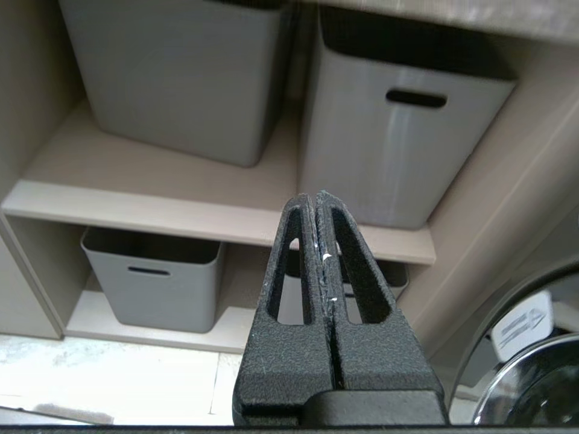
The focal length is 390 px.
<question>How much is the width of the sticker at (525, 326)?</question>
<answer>4.2 centimeters.</answer>
